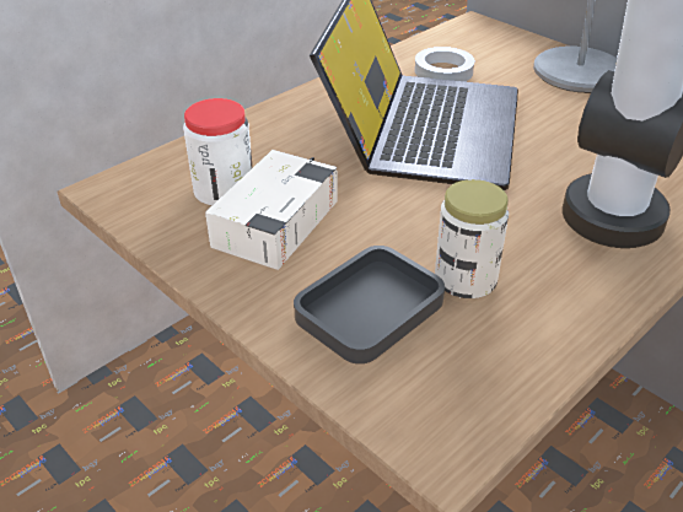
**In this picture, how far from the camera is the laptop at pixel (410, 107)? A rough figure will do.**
50 inches.

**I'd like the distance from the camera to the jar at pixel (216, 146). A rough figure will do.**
40 inches.

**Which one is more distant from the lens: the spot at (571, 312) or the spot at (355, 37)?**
The spot at (355, 37).

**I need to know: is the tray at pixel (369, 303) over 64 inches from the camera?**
No.

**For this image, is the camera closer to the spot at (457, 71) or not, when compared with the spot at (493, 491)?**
Yes.

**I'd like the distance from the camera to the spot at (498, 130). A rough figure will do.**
48 inches.

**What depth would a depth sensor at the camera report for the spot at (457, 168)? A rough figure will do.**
44 inches.

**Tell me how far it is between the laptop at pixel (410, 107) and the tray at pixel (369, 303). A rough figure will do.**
19 inches.

